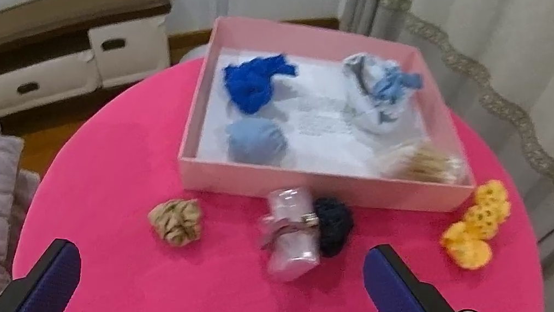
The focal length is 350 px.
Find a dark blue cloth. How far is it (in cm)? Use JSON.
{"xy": [252, 86], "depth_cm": 38.7}
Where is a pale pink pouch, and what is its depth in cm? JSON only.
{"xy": [290, 241], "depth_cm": 25.9}
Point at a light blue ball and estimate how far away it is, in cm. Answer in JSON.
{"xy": [255, 141], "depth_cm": 33.6}
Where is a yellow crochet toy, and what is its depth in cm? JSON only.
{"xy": [476, 230], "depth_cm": 25.8}
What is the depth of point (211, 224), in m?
0.309
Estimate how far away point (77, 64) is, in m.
1.279
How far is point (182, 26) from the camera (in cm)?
156.2
